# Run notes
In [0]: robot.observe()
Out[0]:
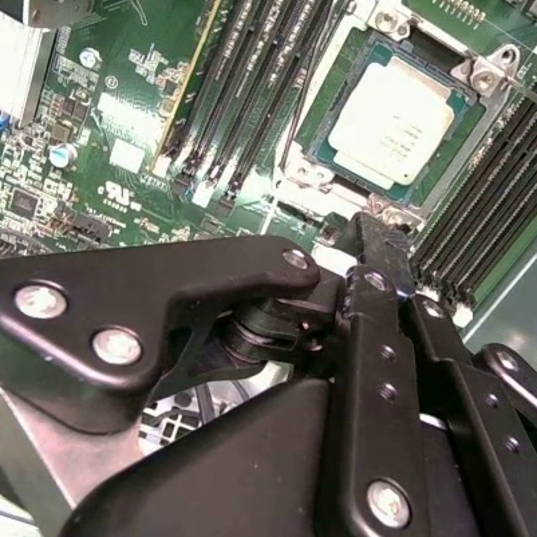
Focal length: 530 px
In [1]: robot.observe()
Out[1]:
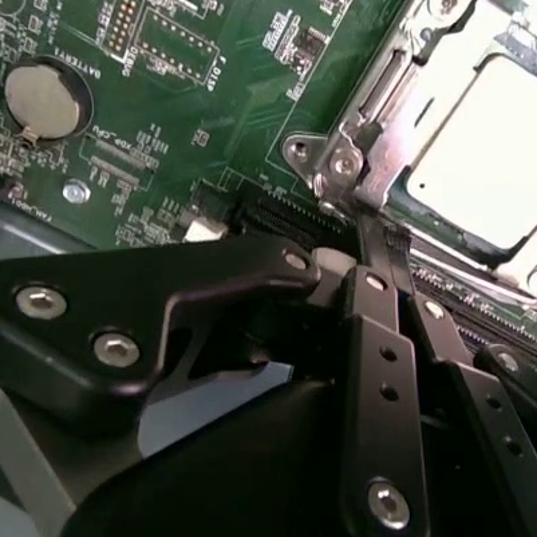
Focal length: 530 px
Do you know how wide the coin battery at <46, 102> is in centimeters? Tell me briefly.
roughly 2 cm

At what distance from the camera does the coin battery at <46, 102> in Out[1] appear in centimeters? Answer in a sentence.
The camera is 14 cm from the coin battery at <46, 102> in Out[1].

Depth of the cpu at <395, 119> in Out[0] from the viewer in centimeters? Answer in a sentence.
I'd estimate 22 cm.

